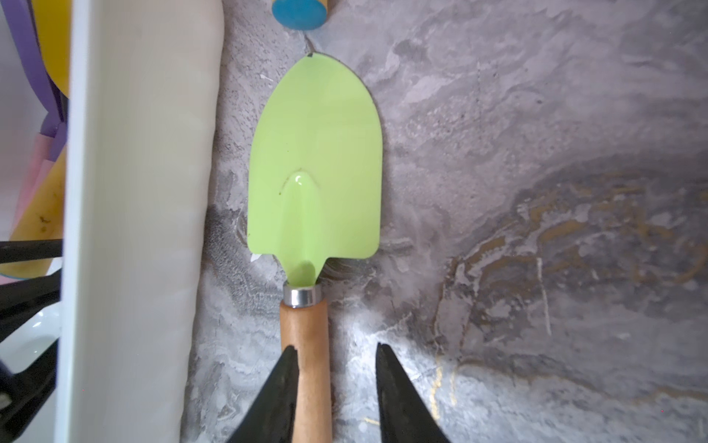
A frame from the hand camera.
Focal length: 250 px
Hey, are your fingertips off to the right of the green shovel?
Yep.
are the fingers sitting to the left of the handle?
Nope.
